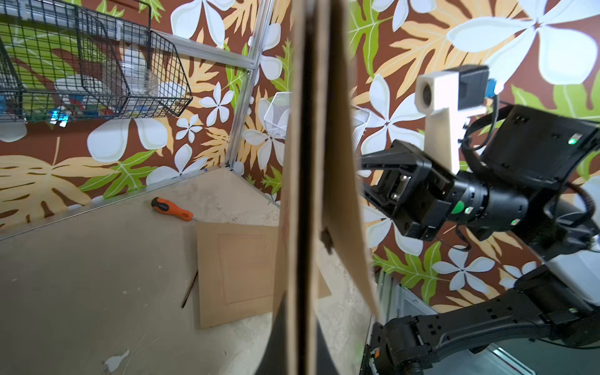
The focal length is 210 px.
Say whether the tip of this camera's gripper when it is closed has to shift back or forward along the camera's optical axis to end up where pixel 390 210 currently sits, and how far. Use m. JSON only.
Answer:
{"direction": "forward", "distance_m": 0.131}

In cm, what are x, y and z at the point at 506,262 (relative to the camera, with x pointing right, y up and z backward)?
(54.9, -19.2, -55.4)

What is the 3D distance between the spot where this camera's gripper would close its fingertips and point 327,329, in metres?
0.505

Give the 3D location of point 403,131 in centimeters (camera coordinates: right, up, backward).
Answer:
(29.4, 13.7, -58.3)

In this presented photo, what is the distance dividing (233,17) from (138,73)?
0.316 meters

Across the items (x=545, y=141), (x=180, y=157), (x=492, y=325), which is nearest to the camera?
(x=545, y=141)

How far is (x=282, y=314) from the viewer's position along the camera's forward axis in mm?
76

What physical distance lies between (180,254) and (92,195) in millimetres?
278

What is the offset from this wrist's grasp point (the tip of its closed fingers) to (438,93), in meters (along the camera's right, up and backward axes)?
(0.119, 0.123, -0.083)

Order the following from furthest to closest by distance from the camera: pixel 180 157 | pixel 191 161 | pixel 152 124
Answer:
pixel 191 161
pixel 180 157
pixel 152 124

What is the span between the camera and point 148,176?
65.0 centimetres

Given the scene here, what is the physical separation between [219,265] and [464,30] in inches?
29.79

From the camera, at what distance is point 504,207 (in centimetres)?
21.7

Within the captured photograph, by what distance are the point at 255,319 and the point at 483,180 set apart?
473 mm

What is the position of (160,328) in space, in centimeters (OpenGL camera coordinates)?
(-25.4, -24.9, -38.7)

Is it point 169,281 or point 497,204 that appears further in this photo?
point 169,281

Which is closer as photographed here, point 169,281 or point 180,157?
point 169,281

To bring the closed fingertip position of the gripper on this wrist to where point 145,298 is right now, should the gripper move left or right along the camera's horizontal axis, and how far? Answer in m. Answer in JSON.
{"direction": "left", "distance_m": 0.301}

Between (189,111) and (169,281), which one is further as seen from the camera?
(189,111)

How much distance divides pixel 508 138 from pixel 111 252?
0.684 metres

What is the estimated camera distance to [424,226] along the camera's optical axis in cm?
19.9

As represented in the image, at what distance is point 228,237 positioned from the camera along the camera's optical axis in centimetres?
57.7

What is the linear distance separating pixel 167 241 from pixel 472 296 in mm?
864

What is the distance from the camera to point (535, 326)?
13.03 inches

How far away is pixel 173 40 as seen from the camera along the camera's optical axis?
490mm

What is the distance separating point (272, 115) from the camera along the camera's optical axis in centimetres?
67.2

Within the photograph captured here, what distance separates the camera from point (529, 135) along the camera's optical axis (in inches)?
7.59
